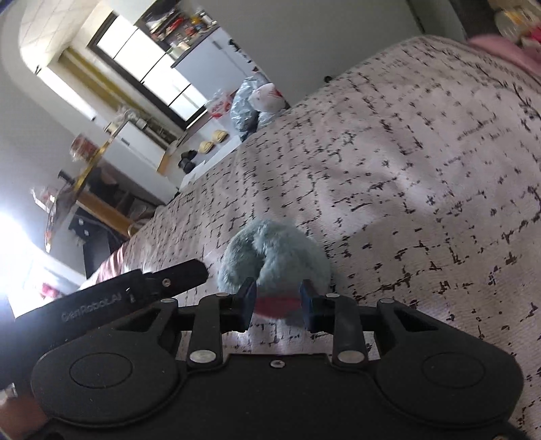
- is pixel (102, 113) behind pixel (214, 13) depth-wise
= yes
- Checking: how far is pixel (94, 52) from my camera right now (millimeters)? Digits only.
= 1889
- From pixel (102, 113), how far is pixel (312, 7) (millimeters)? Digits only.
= 2661
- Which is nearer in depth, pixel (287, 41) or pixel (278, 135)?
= pixel (278, 135)
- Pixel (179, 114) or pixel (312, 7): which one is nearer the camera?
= pixel (312, 7)
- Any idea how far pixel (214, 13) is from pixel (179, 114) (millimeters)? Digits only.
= 2227
